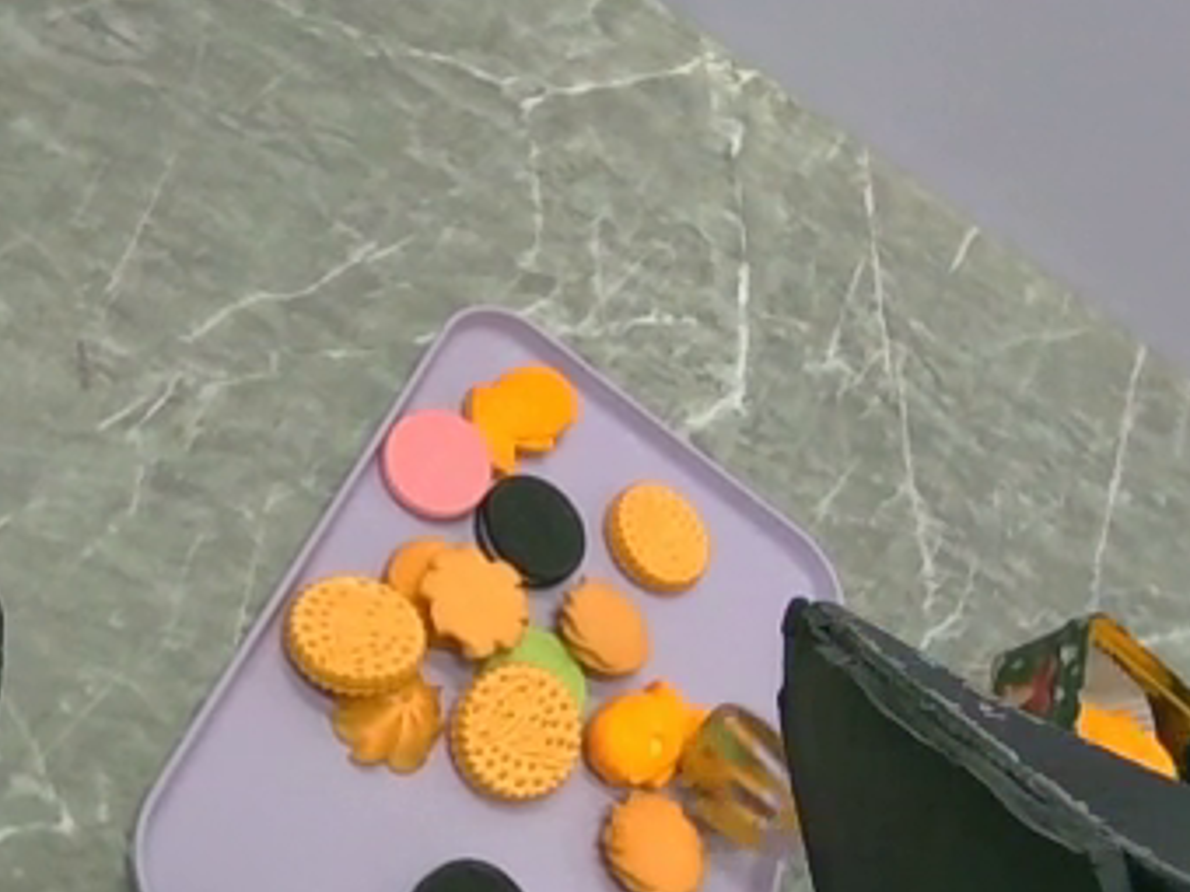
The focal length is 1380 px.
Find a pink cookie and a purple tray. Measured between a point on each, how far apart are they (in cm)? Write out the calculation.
Pink cookie: pixel (432, 452), depth ≈ 53.7 cm
Purple tray: pixel (278, 851), depth ≈ 43.8 cm
Offset in the image plane ≈ 13.7 cm
Depth offset = 53.7 - 43.8 = 9.9 cm
Distance = sqrt(offset in the image plane^2 + depth offset^2) = sqrt(13.7^2 + 9.9^2) = 16.9 cm
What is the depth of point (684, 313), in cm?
67.6
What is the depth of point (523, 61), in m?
0.71
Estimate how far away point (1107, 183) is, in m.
0.82
